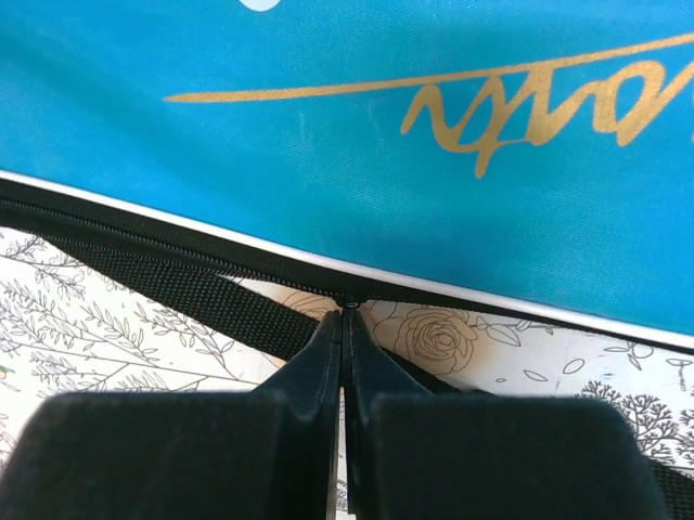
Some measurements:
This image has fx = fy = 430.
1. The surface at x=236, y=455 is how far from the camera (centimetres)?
The surface at x=236, y=455 sits about 3.1 cm away.
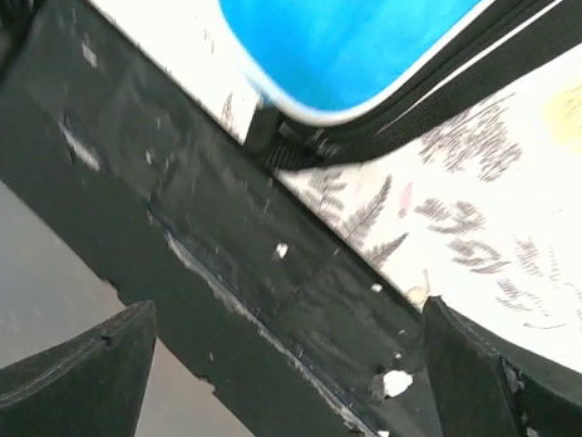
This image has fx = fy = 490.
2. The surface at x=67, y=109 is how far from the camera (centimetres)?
The surface at x=67, y=109 sits about 28.3 cm away.
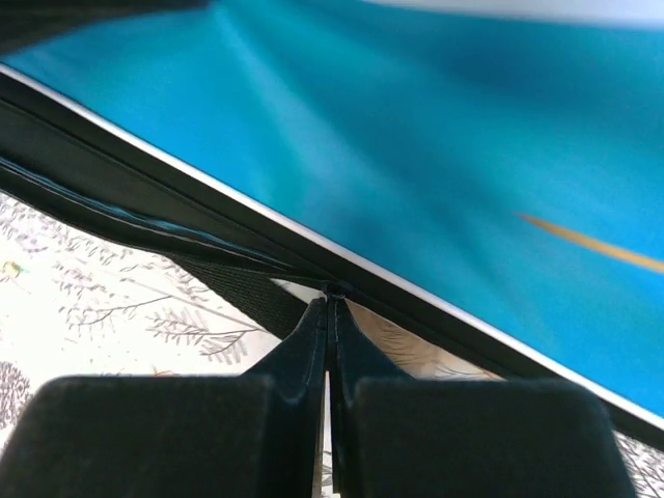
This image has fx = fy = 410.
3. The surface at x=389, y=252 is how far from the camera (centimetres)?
The surface at x=389, y=252 sits about 13.3 cm away.
